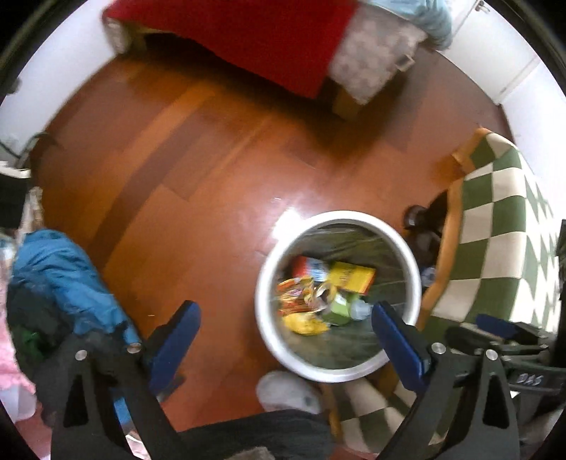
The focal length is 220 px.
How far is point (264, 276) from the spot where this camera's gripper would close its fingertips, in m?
0.15

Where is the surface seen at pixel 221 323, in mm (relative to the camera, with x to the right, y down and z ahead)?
(-158, 212, 500)

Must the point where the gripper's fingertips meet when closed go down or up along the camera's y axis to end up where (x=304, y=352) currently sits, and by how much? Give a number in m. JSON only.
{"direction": "down", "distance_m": 0.144}

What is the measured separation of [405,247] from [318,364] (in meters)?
0.22

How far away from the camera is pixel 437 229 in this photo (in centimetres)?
50.6

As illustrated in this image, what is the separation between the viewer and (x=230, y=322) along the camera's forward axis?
0.50m

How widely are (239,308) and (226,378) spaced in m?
0.20

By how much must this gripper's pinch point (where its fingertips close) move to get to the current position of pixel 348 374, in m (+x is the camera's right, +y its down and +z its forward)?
(0.091, 0.158, 0.126)

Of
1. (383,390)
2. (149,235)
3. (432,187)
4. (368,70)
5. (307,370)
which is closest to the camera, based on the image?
(307,370)

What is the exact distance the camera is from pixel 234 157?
600 millimetres

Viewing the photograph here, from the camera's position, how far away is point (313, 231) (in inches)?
12.10

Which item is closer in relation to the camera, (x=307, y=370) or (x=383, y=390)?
(x=307, y=370)

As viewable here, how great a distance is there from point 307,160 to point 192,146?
364 millimetres

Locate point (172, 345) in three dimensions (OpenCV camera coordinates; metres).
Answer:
(-0.049, 0.046, 0.078)

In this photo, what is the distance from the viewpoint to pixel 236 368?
18.79 inches

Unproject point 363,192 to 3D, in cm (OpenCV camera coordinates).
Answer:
(23.7, -14.1, 61.6)

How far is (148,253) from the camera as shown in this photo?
51.4 centimetres

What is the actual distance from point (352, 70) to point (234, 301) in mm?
670

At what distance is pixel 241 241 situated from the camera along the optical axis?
0.55 metres

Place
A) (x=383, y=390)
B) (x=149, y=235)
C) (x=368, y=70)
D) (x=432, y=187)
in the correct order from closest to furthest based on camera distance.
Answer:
(x=383, y=390) → (x=368, y=70) → (x=149, y=235) → (x=432, y=187)

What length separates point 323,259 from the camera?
1.475 feet

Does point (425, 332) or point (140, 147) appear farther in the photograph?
point (140, 147)

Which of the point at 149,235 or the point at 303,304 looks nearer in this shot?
the point at 303,304

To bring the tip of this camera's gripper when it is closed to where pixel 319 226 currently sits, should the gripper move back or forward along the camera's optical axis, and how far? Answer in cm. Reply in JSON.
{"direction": "forward", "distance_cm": 17.2}

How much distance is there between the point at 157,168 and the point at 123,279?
352mm

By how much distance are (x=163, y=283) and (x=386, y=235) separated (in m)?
0.53

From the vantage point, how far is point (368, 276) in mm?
374
